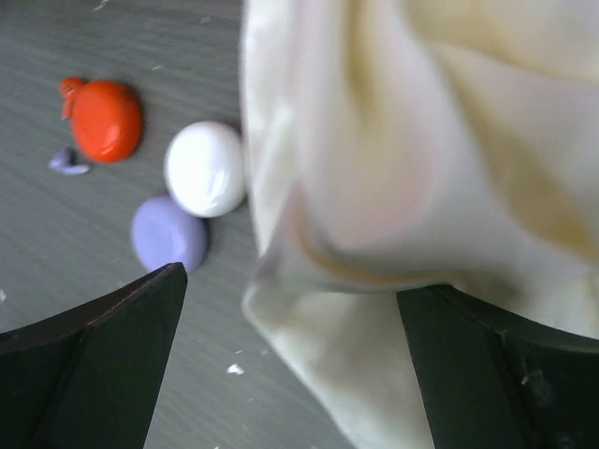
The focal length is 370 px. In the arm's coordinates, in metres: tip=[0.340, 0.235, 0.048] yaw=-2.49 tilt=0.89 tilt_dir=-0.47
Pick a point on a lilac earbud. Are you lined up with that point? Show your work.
Lilac earbud: pixel (63, 163)
Where the gripper would land if it went straight down: (323, 259)
Error right in the image ≈ -0.195 m
Error up in the image ≈ 0.053 m
Image right, in the arm's axes = (cos(yaw), sin(yaw)) = (cos(-2.49), sin(-2.49)) = (-0.795, -0.606)
Image up, in the arm's axes = (-sin(yaw), cos(yaw)) = (0.606, -0.795)
Move = error right × image right + error up × image up = -0.195 × (-0.795, -0.606) + 0.053 × (0.606, -0.795) = (0.187, 0.076) m
Target = tip + move = (0.340, 0.235) + (0.187, 0.076) = (0.527, 0.311) m
Distance to move = √(0.187² + 0.076²) = 0.202 m
Lined up (within 0.02 m)? 0.202 ≥ 0.02, so no
